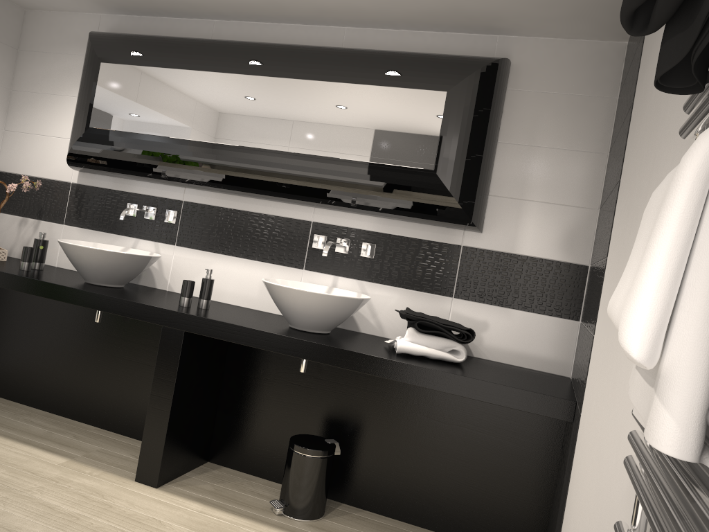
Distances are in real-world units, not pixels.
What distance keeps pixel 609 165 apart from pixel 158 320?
2257 millimetres

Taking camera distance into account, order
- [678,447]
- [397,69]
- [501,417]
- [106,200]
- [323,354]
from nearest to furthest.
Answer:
[678,447], [323,354], [501,417], [397,69], [106,200]

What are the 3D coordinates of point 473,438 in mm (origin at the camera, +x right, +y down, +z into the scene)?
(575, 929, 2956)

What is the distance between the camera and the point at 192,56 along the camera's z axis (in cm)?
350

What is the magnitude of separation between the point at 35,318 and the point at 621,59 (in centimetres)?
365

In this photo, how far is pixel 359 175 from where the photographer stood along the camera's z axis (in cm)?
315

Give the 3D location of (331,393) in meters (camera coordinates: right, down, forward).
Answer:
(-0.12, 0.76, 3.19)

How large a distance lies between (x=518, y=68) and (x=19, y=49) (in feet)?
11.0

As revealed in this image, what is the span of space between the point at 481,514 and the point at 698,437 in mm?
2704

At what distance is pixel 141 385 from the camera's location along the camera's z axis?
11.6 feet

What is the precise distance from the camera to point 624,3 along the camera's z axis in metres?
0.74

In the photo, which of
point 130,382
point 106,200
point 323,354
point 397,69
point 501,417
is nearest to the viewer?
point 323,354

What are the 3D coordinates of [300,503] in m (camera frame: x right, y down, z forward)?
(-0.25, 1.20, 2.84)

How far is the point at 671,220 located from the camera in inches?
20.0

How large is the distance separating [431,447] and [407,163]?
4.63 ft

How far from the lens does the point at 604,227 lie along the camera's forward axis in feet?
8.17

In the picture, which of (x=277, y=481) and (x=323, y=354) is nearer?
(x=323, y=354)

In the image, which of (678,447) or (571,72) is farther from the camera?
(571,72)

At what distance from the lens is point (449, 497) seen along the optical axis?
2.97 meters

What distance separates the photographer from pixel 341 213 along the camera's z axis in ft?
11.3

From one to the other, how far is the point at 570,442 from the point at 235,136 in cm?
225

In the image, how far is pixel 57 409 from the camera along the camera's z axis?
3700mm

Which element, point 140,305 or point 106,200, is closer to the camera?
point 140,305
